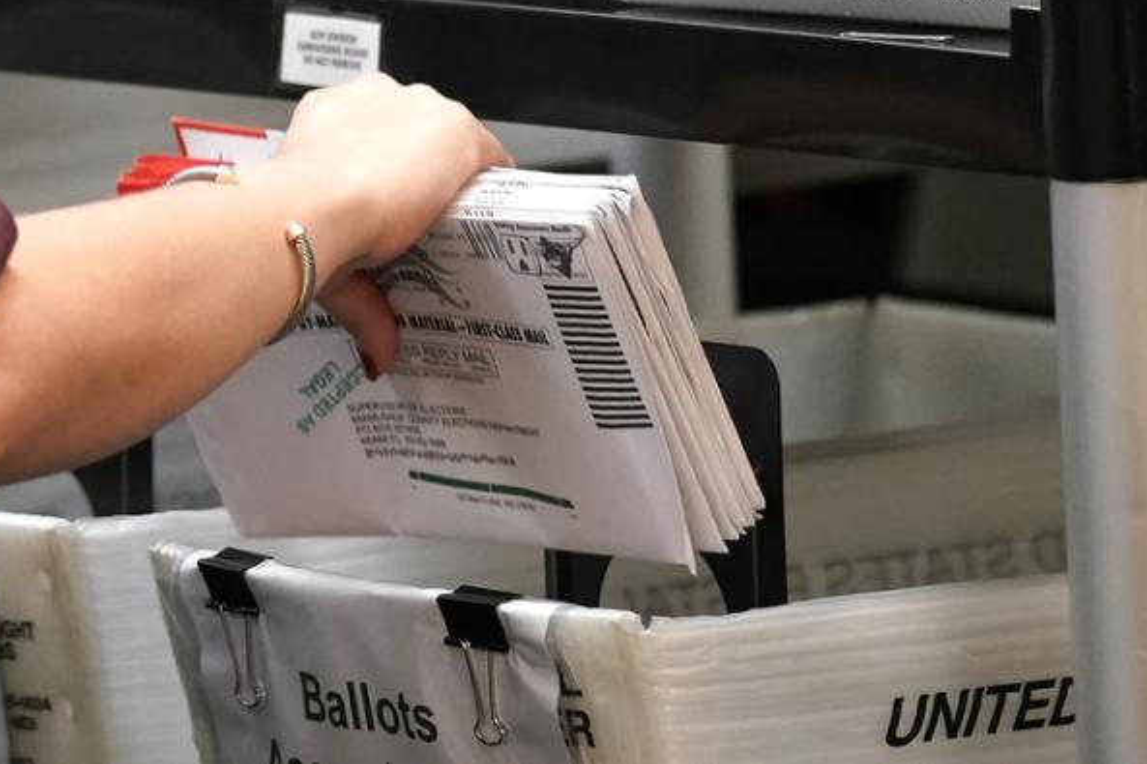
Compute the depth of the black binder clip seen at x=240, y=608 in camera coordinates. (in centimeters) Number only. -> 162.2
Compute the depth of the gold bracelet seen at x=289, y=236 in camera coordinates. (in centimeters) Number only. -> 145.6
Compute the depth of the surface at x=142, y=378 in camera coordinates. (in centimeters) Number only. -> 142.1
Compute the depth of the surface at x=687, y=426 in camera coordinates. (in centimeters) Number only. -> 149.9
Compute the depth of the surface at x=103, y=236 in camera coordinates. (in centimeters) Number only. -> 142.7
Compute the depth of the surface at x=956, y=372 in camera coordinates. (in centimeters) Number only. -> 221.6
